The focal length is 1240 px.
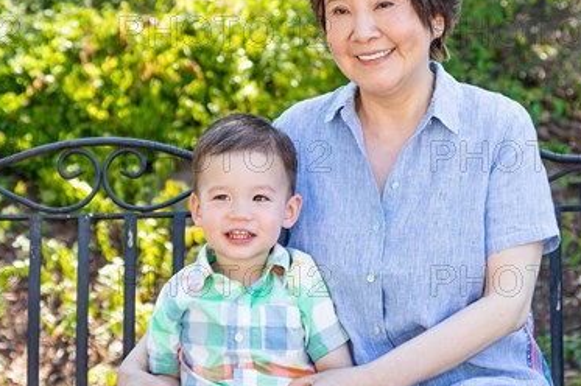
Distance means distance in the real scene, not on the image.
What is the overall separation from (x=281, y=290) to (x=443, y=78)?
63cm

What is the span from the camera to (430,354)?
105 inches

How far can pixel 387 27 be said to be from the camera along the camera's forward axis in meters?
2.75

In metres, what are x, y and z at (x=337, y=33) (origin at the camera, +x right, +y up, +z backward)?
(0.11, 0.36, -2.79)

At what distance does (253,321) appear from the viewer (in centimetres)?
277

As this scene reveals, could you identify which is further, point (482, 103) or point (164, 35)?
point (164, 35)

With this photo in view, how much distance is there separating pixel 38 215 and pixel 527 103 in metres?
2.50

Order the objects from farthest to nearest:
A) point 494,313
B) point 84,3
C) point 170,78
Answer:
point 84,3, point 170,78, point 494,313

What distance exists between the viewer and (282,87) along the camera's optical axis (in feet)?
15.8

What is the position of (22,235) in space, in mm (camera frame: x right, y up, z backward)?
(-1107, -177, -5103)

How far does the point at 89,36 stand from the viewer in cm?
529

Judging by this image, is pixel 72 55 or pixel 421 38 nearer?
pixel 421 38

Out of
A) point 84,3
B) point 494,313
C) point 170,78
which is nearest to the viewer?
point 494,313

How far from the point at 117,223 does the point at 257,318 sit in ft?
7.55

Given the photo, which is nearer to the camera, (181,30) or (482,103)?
(482,103)

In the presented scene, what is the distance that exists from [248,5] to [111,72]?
72 centimetres

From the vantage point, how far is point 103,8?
6.04m

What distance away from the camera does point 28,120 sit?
5.30 metres

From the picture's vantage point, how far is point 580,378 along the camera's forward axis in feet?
14.1

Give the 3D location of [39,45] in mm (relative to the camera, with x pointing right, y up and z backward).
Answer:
(-1114, 654, -5490)

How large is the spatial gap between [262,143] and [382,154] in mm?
301

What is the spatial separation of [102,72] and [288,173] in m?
2.50

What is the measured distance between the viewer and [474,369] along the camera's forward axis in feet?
9.07
